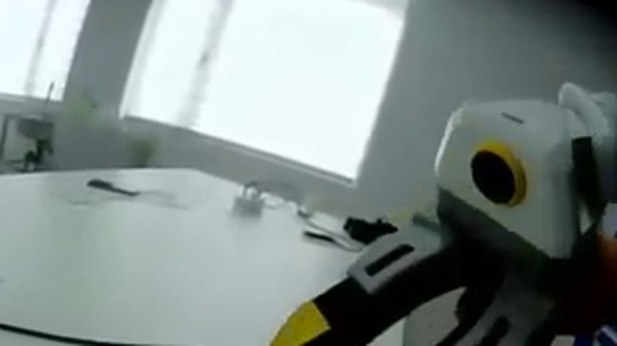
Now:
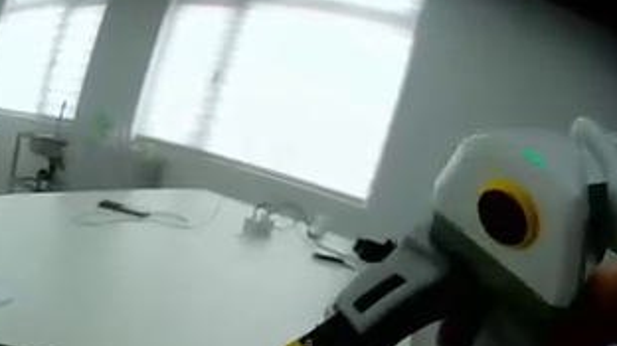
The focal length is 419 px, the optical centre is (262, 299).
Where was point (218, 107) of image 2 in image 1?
[207, 88]
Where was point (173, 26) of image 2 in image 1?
[162, 7]
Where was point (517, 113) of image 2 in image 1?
[508, 96]
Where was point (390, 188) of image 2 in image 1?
[380, 168]
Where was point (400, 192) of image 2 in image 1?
[390, 172]
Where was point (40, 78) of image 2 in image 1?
[28, 60]
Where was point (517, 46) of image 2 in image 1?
[509, 30]
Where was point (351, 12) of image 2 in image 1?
out of view
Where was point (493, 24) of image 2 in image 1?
[485, 8]
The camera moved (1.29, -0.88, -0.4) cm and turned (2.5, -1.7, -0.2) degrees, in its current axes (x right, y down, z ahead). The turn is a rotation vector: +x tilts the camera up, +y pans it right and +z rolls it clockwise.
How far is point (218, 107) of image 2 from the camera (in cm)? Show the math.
In image 1: (207, 88)
Lens distortion: too large to triangulate
Depth ≈ 255.3 cm
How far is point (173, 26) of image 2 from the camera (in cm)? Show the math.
In image 1: (162, 7)
Lens distortion: too large to triangulate
Depth ≈ 254.4 cm
